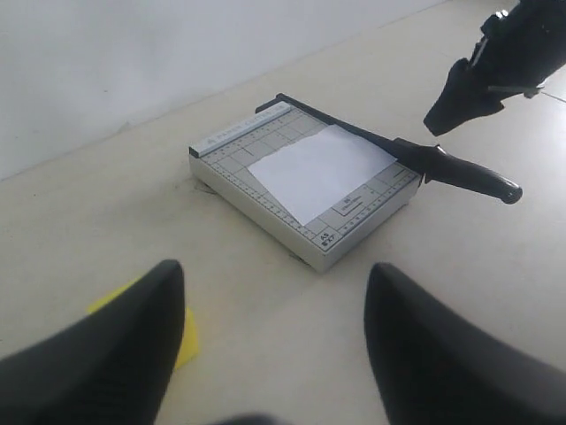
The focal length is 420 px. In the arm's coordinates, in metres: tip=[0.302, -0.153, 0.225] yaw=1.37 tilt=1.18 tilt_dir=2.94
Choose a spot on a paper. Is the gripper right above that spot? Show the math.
Paper: at (313, 173)
Going straight down, the gripper lands: below the picture
Offset right in the picture ≈ 0.051 m
Offset up in the picture ≈ 0.320 m
Picture right, in the arm's axes = (cos(yaw), sin(yaw)) = (cos(1.37), sin(1.37)) = (0.199, 0.980)
Picture up, in the arm's axes = (-sin(yaw), cos(yaw)) = (-0.980, 0.199)
Move = offset right × picture right + offset up × picture up = 0.051 × (0.199, 0.980) + 0.320 × (-0.980, 0.199) = (-0.303, 0.114) m
Target = tip + move = (0.302, -0.153) + (-0.303, 0.114) = (-0.001, -0.039) m
Length of the move = √((-0.303)² + 0.114²) = 0.324 m
Lined up (within 0.02 m)? 0.324 ≥ 0.02, so no
